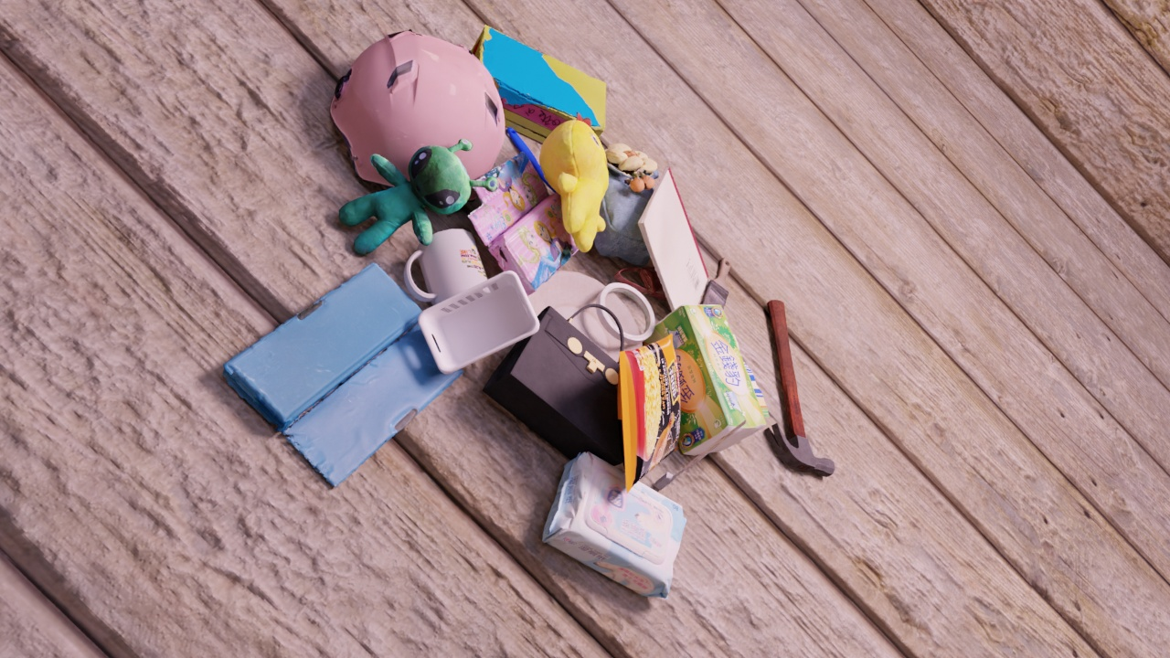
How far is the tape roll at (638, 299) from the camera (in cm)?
117.5
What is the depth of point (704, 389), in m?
1.13
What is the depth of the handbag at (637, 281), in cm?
123.5
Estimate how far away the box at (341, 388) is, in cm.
93.7
